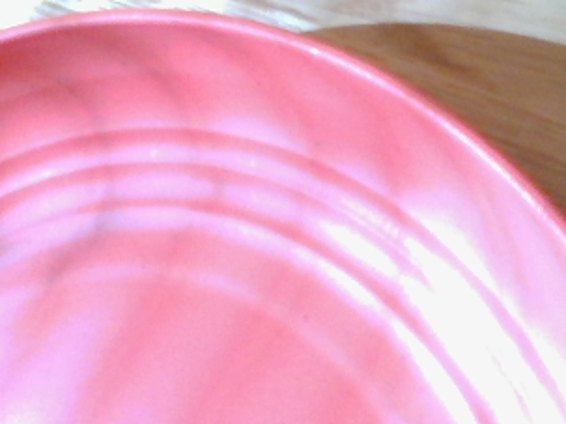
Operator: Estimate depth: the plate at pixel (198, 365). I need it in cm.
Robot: Its depth is about 18.8 centimetres.
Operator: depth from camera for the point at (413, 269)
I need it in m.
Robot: It's about 0.176 metres away.
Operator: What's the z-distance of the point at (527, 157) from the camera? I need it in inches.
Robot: 7.1 inches or so.
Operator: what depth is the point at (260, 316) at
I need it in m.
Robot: The depth is 0.186 metres.
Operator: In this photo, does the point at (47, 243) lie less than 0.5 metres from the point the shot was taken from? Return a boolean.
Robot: true
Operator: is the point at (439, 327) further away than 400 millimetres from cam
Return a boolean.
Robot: false
